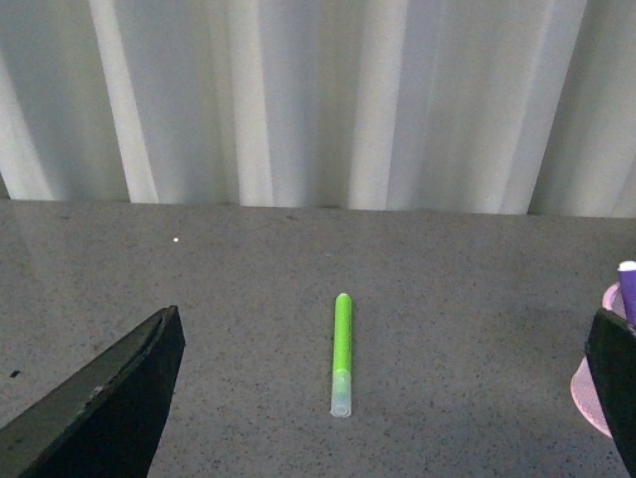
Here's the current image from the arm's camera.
Tell me if point (382, 278) is beyond 1 meter from the camera. True or false?
false
Of point (22, 109) and point (113, 9), which one is farther from the camera?
point (22, 109)
please estimate depth for point (474, 52)
(Unit: meters)
0.584 meters
What's the range from the camera to point (344, 133)? (Unit: meters)
0.638 meters
Please report the distance between the lens and point (34, 17). (Unit: meters)
0.561 meters
